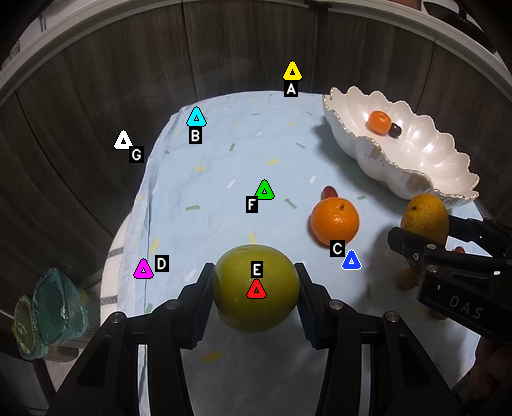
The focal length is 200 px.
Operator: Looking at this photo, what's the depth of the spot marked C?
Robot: 16.5cm
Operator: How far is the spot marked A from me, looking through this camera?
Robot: 49.4cm
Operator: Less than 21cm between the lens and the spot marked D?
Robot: Yes
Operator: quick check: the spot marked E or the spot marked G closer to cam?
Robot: The spot marked E
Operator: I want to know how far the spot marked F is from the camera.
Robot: 21.4cm
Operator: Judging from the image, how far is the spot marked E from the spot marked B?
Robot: 34.3cm
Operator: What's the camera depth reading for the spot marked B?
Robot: 32.1cm
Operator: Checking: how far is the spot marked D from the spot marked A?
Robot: 65.8cm
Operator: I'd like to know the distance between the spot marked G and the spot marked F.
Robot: 38.0cm
